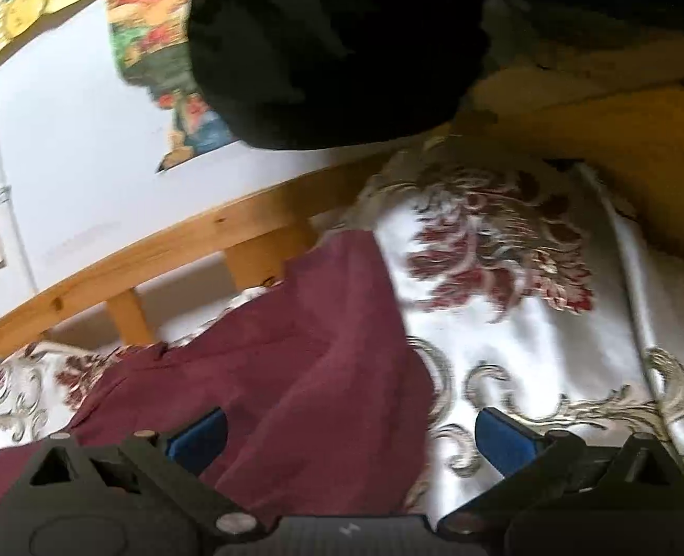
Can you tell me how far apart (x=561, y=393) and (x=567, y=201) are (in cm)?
18.0

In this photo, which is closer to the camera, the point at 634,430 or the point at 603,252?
the point at 634,430

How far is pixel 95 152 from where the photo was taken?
1.649ft

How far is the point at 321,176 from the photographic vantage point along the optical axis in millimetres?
487

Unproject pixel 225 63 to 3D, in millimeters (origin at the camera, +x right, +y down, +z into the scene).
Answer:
(-89, -166, 258)

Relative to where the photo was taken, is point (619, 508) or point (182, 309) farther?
point (182, 309)

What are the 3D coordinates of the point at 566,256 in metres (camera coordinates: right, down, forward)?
(0.156, -0.018, 0.240)

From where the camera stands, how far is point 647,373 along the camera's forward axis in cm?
15.6

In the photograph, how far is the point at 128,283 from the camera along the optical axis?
0.48 m

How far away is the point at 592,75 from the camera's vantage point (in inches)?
9.85

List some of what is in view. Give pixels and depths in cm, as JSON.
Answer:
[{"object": "dark mass", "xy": [337, 47], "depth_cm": 22.5}, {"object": "wooden bed rail", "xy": [149, 273], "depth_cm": 48.0}]

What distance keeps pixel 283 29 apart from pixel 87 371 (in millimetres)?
498

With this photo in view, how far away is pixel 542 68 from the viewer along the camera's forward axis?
266 millimetres

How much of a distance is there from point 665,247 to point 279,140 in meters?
0.32

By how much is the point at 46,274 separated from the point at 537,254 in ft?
2.27

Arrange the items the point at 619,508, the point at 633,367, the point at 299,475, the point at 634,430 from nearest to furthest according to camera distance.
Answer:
the point at 619,508 < the point at 634,430 < the point at 633,367 < the point at 299,475

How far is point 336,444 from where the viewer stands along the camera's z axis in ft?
0.70

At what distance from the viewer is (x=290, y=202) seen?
1.601ft
